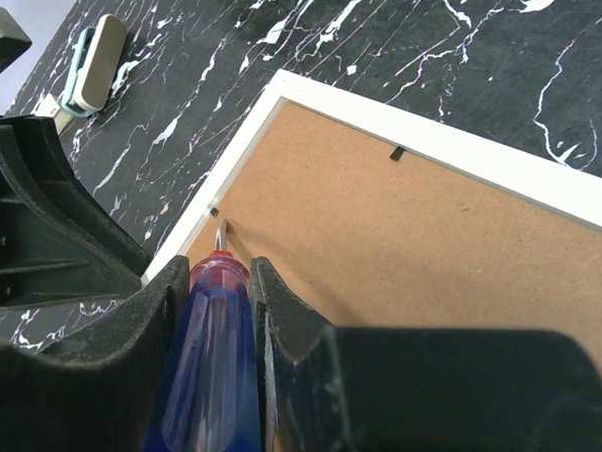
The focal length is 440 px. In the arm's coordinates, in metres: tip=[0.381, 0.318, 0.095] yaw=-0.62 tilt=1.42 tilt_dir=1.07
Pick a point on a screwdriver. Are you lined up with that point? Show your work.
Screwdriver: pixel (215, 351)
Going straight down, the gripper lands at: (218, 265)
Gap right in the picture ≈ 0.019 m
Gap up in the picture ≈ -0.035 m
Picture right, in the arm's axes = (cos(yaw), sin(yaw)) = (cos(-0.62), sin(-0.62)) = (0.814, -0.581)
Picture up, in the arm's axes = (-sin(yaw), cos(yaw)) = (0.581, 0.814)
Move = gap right × picture right + gap up × picture up = 0.019 × (0.814, -0.581) + (-0.035) × (0.581, 0.814) = (-0.005, -0.040) m
Goal = tip + move = (0.381, 0.318) + (-0.005, -0.040) = (0.376, 0.278) m
Distance to move = √((-0.005)² + (-0.040)²) = 0.040 m
Lined up (within 0.02 m)? 0.040 ≥ 0.02, so no
